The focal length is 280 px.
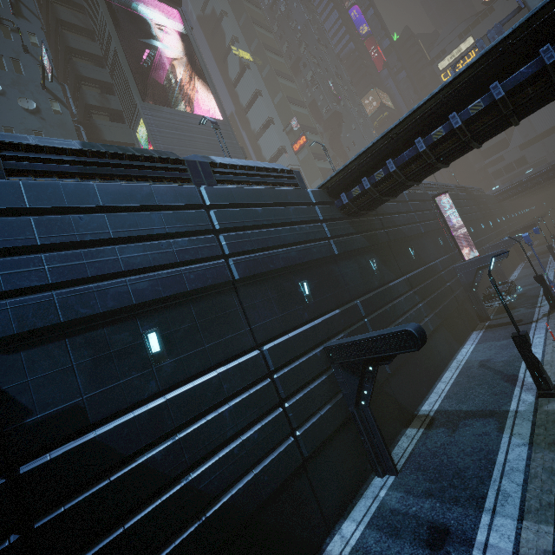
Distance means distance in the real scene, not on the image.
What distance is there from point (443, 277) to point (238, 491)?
20.0 meters

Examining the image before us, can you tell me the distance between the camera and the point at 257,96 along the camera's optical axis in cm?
5119

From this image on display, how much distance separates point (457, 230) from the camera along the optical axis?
2625cm

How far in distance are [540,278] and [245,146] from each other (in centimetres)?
5119

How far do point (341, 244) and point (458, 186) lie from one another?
33.0 metres

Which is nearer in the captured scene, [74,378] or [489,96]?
[74,378]

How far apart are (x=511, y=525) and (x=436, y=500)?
71.5 inches

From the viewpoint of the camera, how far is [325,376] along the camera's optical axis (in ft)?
33.5

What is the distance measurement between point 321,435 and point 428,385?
8.61 m

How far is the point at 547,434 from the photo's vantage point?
8828 millimetres

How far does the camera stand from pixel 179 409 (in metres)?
6.88

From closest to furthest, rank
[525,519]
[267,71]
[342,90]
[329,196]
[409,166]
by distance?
[525,519] → [409,166] → [329,196] → [267,71] → [342,90]

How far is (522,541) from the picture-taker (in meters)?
6.21

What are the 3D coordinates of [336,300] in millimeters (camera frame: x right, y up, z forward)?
(2669, -1033, 12469)

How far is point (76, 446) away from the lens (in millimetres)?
5527

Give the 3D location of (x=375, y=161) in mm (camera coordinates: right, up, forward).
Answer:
(4455, 5287, 12672)

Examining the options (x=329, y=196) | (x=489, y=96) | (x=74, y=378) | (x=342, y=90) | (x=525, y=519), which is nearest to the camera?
(x=74, y=378)

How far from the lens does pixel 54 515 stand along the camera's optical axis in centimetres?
504

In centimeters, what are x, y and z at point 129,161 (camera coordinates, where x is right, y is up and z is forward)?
(-475, 372, 891)

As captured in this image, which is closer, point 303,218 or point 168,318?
point 168,318

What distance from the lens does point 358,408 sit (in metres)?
10.2

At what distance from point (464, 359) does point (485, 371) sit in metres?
2.50
